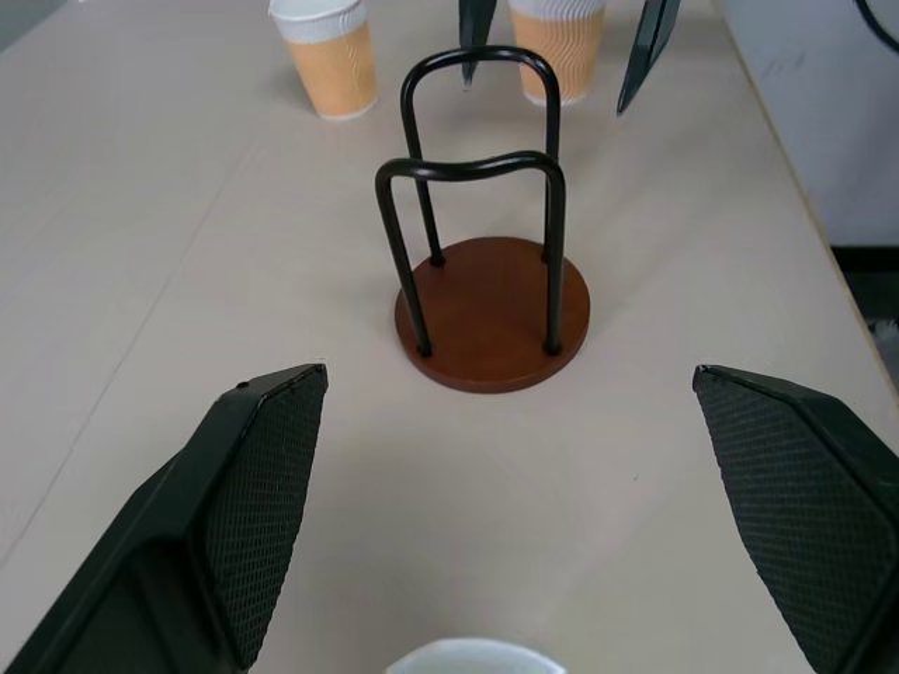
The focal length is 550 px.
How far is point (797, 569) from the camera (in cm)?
7.4
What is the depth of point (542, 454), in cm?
24.7
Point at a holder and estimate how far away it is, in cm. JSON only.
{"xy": [488, 308], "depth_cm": 28.1}
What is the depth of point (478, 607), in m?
0.212
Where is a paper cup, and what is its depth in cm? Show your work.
Location: (323, 31)
Endpoints: (294, 62), (371, 48)
Size in the image = √((371 − 294)² + (62 − 48)²) = 78 px
Real size ≈ 5.7 cm
Depth = focal length × real size ÷ size in the image = 550 × 5.7 ÷ 78 = 40.2 cm
